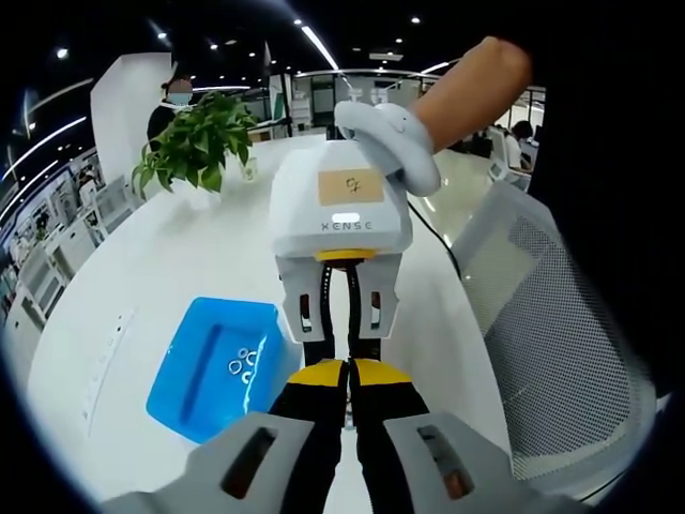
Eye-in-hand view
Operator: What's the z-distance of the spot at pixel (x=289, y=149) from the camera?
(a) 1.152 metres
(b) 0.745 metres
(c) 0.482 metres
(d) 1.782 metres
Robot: a
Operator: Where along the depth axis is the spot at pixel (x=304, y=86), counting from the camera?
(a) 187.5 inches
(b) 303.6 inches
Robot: a
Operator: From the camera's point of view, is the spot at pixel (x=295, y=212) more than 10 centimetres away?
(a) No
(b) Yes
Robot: a
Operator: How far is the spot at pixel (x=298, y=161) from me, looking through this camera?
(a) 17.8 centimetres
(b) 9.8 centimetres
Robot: b
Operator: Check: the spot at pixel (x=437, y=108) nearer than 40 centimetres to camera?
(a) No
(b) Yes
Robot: b
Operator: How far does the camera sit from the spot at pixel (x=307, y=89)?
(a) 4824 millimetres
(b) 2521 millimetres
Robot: a
